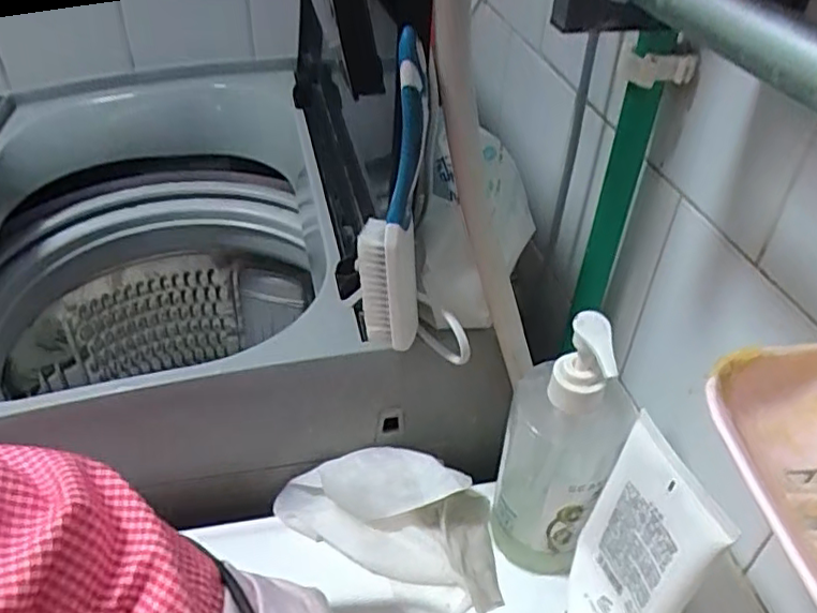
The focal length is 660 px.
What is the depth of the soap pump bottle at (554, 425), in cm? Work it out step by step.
Opposite edges: (609, 322), (506, 557)
True span across the view ≈ 16.2 cm
Span in the image = √((609 - 506)² + (557 - 322)²) = 257 px
Depth = focal length · true span / span in the image = 660 · 16.2 / 257 = 41.6 cm
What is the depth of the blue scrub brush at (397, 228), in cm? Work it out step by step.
Opposite edges: (406, 25), (392, 348)
True span across the view ≈ 18.8 cm
Span in the image = √((406 - 392)² + (348 - 25)²) = 323 px
Depth = focal length · true span / span in the image = 660 · 18.8 / 323 = 38.4 cm
